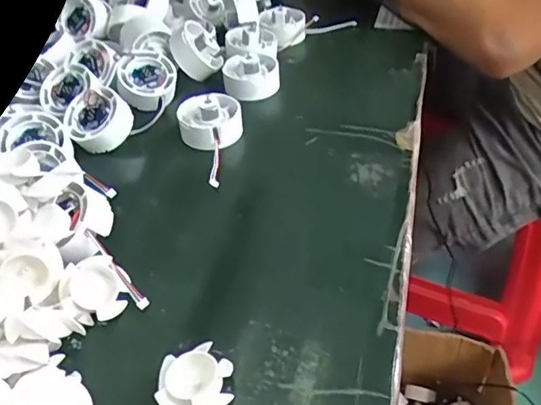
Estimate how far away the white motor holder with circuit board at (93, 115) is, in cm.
46.5
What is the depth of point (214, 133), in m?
0.422
